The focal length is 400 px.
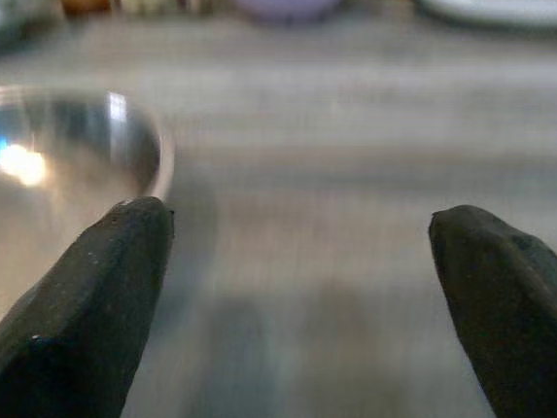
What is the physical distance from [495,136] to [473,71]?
0.289 feet

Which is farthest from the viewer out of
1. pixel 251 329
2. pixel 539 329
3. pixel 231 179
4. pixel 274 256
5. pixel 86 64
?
pixel 86 64

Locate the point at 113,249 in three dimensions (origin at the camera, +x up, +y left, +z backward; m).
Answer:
(-0.007, 0.030, -0.070)

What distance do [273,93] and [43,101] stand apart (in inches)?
4.90

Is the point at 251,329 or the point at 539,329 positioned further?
the point at 251,329

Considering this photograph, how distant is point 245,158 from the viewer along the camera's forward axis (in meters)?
0.18

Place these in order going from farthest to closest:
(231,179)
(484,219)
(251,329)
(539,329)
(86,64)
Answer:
(86,64) > (231,179) > (251,329) > (484,219) > (539,329)

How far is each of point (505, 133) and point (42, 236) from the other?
0.22m

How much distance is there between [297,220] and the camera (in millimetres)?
152

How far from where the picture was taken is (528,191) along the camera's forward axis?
0.17 metres

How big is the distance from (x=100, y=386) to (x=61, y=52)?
32.5cm

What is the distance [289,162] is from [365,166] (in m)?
0.04

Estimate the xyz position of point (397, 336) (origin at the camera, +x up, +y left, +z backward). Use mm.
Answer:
(-37, -34, -114)

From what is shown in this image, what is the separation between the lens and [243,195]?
6.45 inches

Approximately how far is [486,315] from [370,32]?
0.31 meters

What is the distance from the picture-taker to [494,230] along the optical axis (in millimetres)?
78

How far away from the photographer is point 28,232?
0.493 feet

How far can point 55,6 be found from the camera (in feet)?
1.29

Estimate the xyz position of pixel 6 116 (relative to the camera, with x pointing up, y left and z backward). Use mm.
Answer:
(43, 126, -178)

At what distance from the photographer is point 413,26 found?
34.4 centimetres

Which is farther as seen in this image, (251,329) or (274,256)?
(274,256)

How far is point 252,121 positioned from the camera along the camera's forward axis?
214mm

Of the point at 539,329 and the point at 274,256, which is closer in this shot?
the point at 539,329
